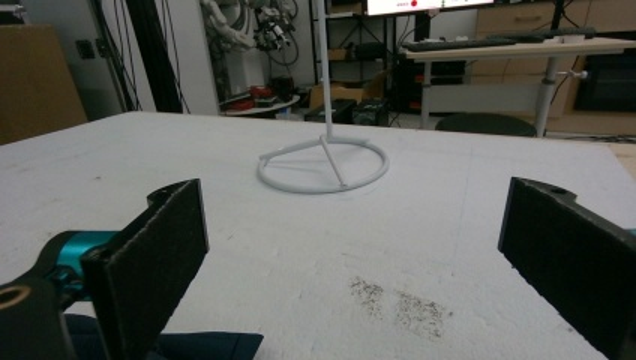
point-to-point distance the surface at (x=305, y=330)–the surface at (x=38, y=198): 1 ft
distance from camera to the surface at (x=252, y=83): 10 ft
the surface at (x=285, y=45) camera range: 10 ft
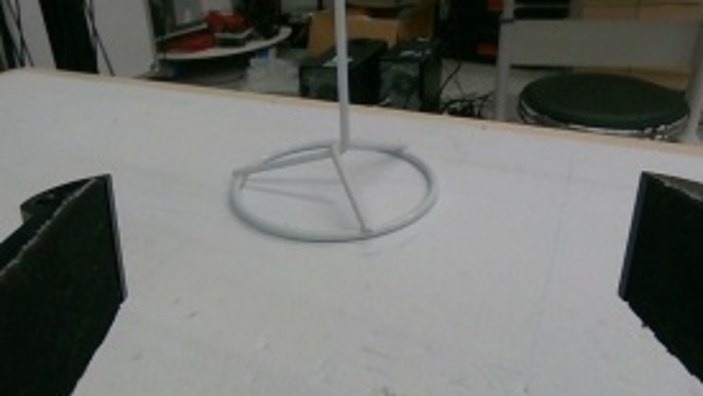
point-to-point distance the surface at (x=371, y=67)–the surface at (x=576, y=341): 5 ft
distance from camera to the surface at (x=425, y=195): 1 ft
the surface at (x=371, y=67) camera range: 6 ft
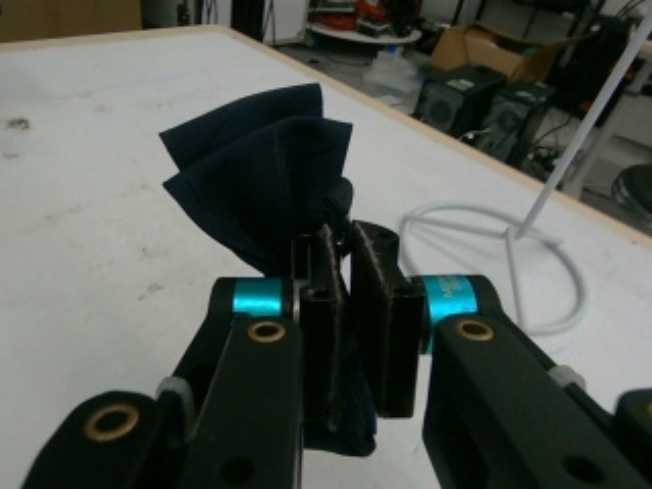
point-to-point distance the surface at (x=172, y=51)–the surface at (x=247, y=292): 2 ft
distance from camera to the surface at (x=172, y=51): 2 ft
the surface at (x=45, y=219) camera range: 1 ft
